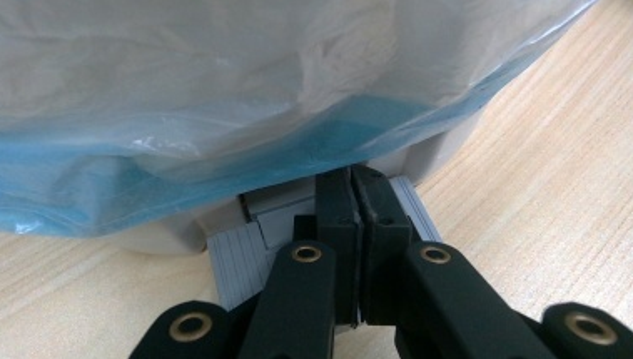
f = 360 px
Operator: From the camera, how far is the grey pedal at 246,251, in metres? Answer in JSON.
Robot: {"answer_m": 0.104}
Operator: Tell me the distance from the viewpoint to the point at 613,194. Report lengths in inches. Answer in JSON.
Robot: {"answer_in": 5.1}
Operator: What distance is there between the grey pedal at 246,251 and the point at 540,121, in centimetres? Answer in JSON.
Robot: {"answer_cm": 13.0}
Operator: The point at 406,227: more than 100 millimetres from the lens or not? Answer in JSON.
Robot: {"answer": false}
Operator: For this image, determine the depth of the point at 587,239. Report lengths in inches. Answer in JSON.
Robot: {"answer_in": 4.8}
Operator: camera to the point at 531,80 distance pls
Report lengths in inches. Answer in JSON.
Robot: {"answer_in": 6.4}
